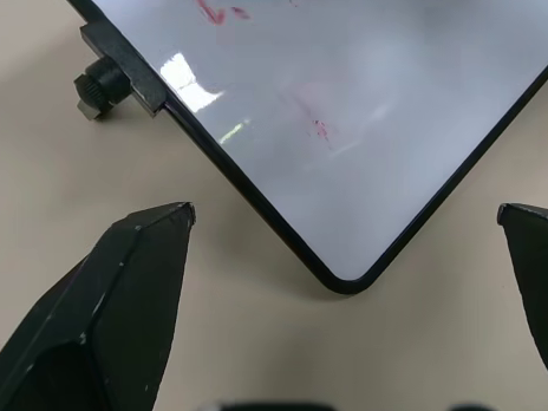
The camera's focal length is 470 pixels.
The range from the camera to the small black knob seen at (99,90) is 14.3 centimetres.
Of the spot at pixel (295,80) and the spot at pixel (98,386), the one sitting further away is the spot at pixel (295,80).
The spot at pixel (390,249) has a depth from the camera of 16.9 centimetres.
